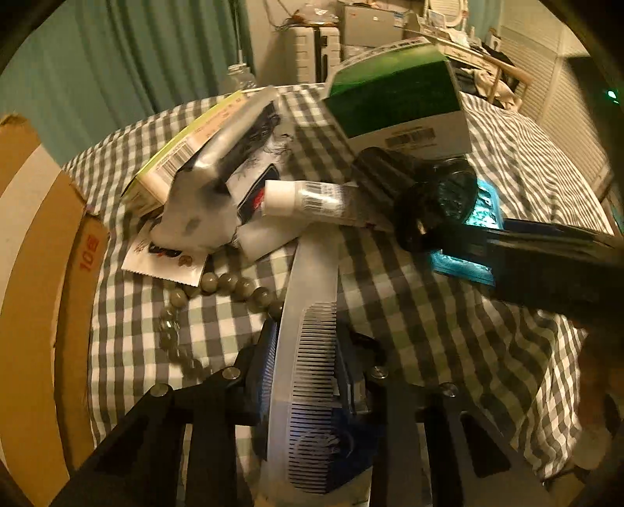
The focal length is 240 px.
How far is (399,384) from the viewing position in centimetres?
7.0

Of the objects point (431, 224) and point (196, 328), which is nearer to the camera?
point (431, 224)

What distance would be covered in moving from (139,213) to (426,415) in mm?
213

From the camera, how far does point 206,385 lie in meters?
0.07

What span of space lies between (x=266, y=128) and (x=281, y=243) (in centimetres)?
7.9

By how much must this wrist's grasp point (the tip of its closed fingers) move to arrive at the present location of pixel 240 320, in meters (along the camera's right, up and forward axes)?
(-0.036, 0.004, 0.004)

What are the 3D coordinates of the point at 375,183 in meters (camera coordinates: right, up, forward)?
(0.039, 0.044, 0.119)

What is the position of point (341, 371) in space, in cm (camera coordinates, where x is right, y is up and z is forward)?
(1.4, -3.9, 8.4)

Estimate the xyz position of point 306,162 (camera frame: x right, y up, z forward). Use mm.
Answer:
(3, 85, 184)

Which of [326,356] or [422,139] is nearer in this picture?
[326,356]

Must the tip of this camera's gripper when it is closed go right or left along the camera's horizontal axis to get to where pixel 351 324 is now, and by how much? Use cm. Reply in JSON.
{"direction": "right", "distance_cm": 2.6}

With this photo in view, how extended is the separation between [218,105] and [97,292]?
177 millimetres

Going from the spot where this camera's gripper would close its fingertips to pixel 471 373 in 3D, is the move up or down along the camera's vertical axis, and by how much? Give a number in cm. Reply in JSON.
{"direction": "down", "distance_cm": 2.8}

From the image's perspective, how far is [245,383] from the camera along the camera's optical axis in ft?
0.25

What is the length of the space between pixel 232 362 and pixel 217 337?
1.9 centimetres

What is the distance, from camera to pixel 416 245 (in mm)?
111

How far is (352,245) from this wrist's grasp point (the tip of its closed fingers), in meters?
0.06

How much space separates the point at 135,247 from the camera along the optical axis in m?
0.15

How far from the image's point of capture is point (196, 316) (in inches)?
5.37

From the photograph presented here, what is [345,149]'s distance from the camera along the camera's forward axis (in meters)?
0.19

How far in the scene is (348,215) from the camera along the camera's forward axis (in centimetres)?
13.2

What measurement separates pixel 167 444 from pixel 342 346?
7.5cm

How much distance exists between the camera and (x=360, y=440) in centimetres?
8.3

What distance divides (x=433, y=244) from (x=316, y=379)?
0.279 ft

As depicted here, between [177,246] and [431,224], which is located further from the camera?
[177,246]
